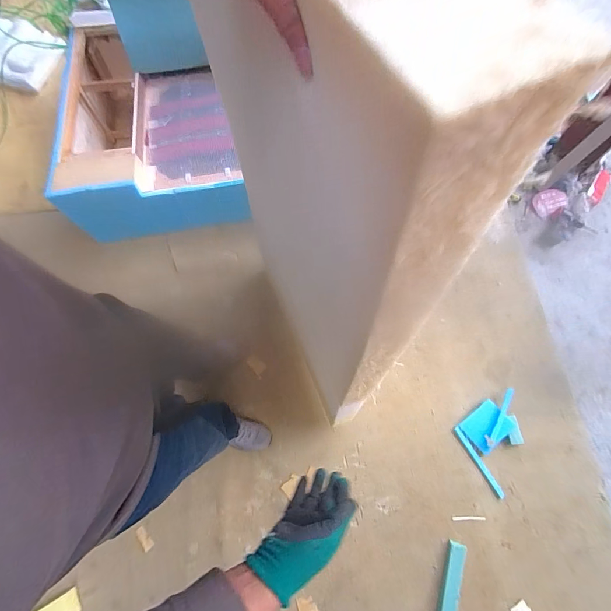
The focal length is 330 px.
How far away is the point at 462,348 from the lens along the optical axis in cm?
135.0

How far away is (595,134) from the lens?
51.97 inches

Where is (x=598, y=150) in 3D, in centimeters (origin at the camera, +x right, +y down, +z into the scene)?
(119.1, -63.2, 136.0)

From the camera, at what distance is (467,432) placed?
4.115ft

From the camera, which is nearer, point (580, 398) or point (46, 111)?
point (580, 398)

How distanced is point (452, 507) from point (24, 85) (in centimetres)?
296.5

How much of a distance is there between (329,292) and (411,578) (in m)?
1.128

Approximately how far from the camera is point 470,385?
4.301 feet

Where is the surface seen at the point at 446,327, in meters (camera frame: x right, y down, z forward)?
(0.571, 0.091, 1.355)

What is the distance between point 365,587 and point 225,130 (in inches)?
70.78

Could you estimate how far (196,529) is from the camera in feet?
3.994

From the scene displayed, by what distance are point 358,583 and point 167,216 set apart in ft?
5.277

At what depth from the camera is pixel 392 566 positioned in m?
1.137

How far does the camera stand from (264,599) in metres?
0.370

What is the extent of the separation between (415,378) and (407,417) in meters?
0.155

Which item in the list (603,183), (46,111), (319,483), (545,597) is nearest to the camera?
(319,483)

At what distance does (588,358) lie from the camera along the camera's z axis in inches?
53.17

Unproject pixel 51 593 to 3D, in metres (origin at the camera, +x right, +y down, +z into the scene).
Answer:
(-0.756, 0.854, 0.993)

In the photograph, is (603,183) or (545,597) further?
(603,183)

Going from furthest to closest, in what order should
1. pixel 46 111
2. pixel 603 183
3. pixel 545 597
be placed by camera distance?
1. pixel 46 111
2. pixel 603 183
3. pixel 545 597

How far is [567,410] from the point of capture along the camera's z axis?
4.105 feet

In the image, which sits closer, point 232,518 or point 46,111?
point 232,518

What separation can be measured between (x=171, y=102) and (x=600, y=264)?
205.8 cm
